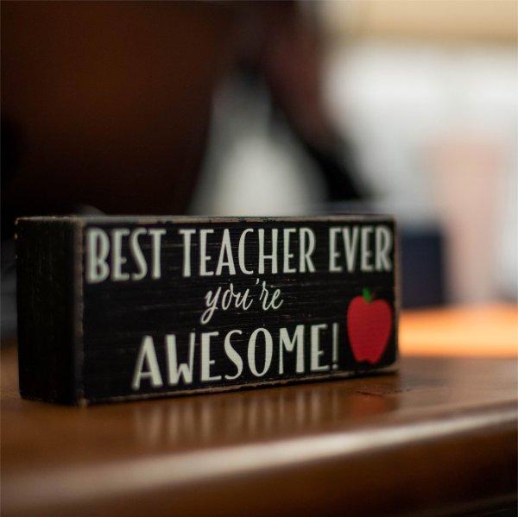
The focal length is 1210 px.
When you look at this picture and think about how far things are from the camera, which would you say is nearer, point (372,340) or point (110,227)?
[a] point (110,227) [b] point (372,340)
a
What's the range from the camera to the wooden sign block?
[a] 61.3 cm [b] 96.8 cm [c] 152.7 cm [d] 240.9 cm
a
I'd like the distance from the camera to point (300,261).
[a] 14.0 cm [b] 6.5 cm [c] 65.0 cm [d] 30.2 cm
c
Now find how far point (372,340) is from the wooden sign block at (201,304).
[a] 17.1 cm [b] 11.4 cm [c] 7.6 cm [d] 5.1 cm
b
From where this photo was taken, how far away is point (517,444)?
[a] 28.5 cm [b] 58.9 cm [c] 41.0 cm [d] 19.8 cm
b
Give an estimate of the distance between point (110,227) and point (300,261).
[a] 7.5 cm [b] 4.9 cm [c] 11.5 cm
c
